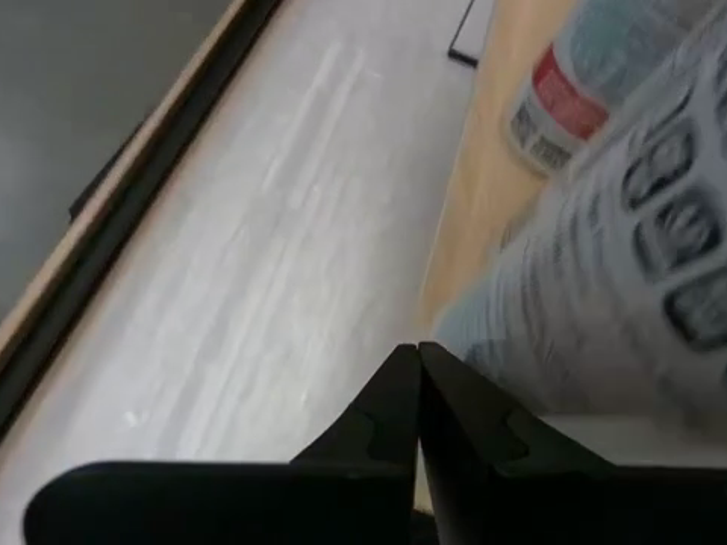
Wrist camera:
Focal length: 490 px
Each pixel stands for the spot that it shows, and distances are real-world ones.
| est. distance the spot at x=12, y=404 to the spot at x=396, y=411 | 279 mm. |
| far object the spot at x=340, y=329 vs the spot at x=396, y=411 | The spot at x=340, y=329. |
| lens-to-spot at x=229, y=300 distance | 323 mm. |
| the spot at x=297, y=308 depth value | 331 mm. |
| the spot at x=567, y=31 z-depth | 188 mm. |
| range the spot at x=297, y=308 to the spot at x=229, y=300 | 45 mm. |
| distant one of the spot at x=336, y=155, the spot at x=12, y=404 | The spot at x=336, y=155. |
